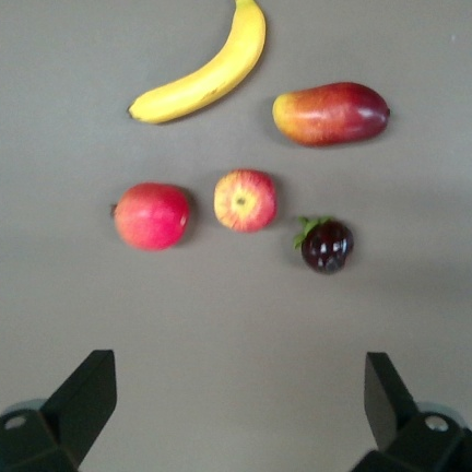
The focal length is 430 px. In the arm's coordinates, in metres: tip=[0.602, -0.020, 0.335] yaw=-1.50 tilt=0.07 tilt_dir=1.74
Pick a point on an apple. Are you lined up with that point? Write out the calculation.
Apple: pixel (245, 193)
Going straight down, the gripper lands at: (278, 238)
Error right in the image ≈ -0.031 m
Error up in the image ≈ 0.057 m
Image right, in the arm's axes = (cos(yaw), sin(yaw)) = (cos(-1.50), sin(-1.50)) = (0.071, -0.997)
Image up, in the arm's axes = (-sin(yaw), cos(yaw)) = (0.997, 0.071)
Move = error right · image right + error up · image up = -0.031 · (0.071, -0.997) + 0.057 · (0.997, 0.071) = (0.055, 0.035) m
Goal = tip + move = (0.602, -0.020) + (0.055, 0.035) = (0.657, 0.015) m
Distance to move = √(0.055² + 0.035²) = 0.065 m
Lined up (within 0.02 m)? 0.065 ≥ 0.02, so no
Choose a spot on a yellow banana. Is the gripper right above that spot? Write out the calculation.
Yellow banana: pixel (196, 90)
Going straight down, the gripper lands at: (278, 238)
Error right in the image ≈ -0.084 m
Error up in the image ≈ 0.168 m
Image right, in the arm's axes = (cos(yaw), sin(yaw)) = (cos(-1.50), sin(-1.50)) = (0.071, -0.997)
Image up, in the arm's axes = (-sin(yaw), cos(yaw)) = (0.997, 0.071)
Move = error right · image right + error up · image up = -0.084 · (0.071, -0.997) + 0.168 · (0.997, 0.071) = (0.162, 0.096) m
Goal = tip + move = (0.602, -0.020) + (0.162, 0.096) = (0.764, 0.076) m
Distance to move = √(0.162² + 0.096²) = 0.188 m
Lined up (within 0.02 m)? 0.188 ≥ 0.02, so no
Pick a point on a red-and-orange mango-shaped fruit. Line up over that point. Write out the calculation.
Red-and-orange mango-shaped fruit: pixel (337, 111)
Going straight down, the gripper lands at: (278, 238)
Error right in the image ≈ 0.063 m
Error up in the image ≈ 0.138 m
Image right, in the arm's axes = (cos(yaw), sin(yaw)) = (cos(-1.50), sin(-1.50)) = (0.071, -0.997)
Image up, in the arm's axes = (-sin(yaw), cos(yaw)) = (0.997, 0.071)
Move = error right · image right + error up · image up = 0.063 · (0.071, -0.997) + 0.138 · (0.997, 0.071) = (0.142, -0.053) m
Goal = tip + move = (0.602, -0.020) + (0.142, -0.053) = (0.744, -0.073) m
Distance to move = √(0.142² + (-0.053)²) = 0.152 m
Already lined up (within 0.02 m)? 0.152 ≥ 0.02, so no
